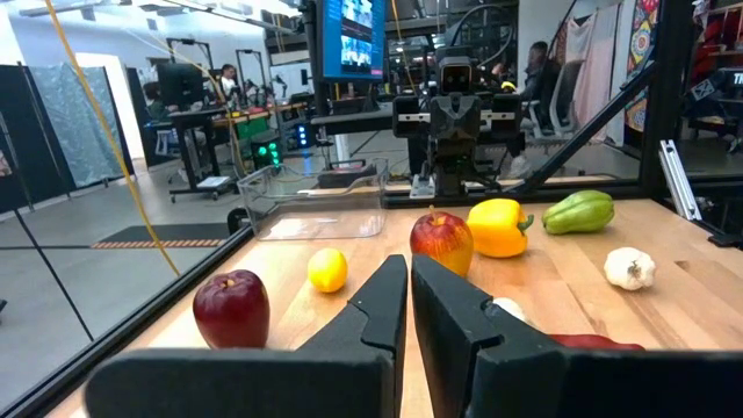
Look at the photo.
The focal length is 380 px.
- If the apple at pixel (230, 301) slid sideways at a constant speed, which way, right or left, would get it out of the photo sooner?
- Left.
- Viewed in portrait after a clockwise quarter-turn, does the apple lie toward the top or bottom?
- Top.
